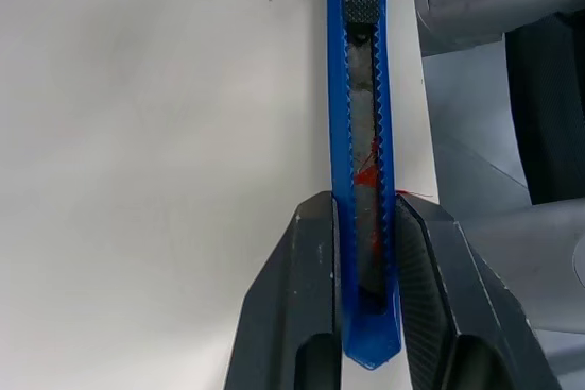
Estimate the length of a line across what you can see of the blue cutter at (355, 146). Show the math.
Physical size ≈ 1.4 cm
Edge pixels: (331, 147), (392, 145)
Apparent size = √((392 − 331)² + (147 − 145)²) = 61 px
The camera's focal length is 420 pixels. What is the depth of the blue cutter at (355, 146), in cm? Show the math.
Depth = focal length × physical size ÷ apparent size = 420 × 1.4 ÷ 61 = 9.6 cm
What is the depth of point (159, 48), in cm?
11.0
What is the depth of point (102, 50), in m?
0.11
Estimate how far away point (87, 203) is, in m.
0.10
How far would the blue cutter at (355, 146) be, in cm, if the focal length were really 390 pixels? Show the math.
Depth = focal length × physical size ÷ apparent size = 390 × 1.4 ÷ 61 = 9.0 cm
